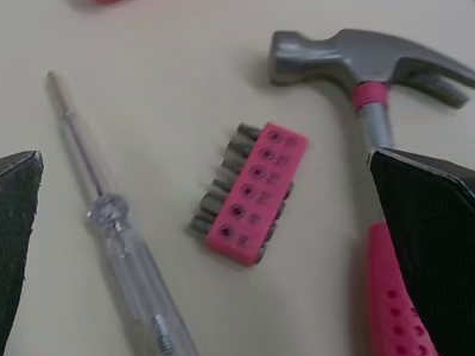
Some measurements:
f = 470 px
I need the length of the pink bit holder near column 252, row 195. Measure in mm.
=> 50
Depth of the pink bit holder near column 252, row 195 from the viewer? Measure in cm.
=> 15.5
